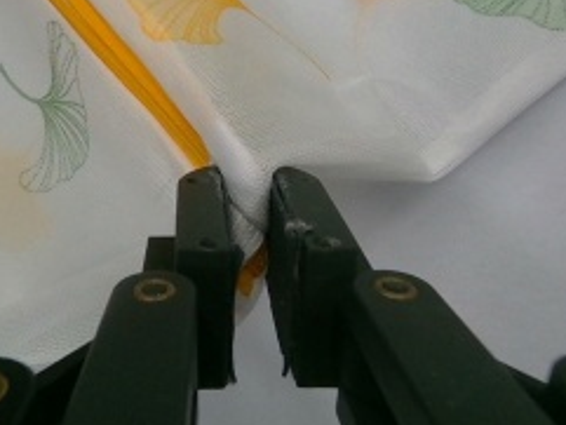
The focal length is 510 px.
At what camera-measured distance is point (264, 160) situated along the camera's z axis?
0.371ft

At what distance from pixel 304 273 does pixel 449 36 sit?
0.13 meters

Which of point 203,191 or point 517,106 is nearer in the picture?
point 203,191

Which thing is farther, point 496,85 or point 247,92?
point 496,85

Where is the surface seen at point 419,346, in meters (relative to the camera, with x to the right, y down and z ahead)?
(0.016, 0.016, 0.064)

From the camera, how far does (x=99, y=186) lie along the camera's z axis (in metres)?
0.17

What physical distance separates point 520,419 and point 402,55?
0.14 m

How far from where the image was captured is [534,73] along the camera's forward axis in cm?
16.7

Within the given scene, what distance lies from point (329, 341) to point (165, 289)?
1.08 inches

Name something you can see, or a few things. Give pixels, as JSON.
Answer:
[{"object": "zipper", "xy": [81, 24]}]

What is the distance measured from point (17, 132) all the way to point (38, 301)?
0.07 meters

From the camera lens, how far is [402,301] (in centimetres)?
7.2

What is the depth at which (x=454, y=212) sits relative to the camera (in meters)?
0.16

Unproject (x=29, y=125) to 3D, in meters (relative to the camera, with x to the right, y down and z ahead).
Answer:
(-0.096, -0.033, 0.181)

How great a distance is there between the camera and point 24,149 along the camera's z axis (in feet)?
0.59

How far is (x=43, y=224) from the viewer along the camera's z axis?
0.569 feet

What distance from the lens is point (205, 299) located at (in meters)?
0.08
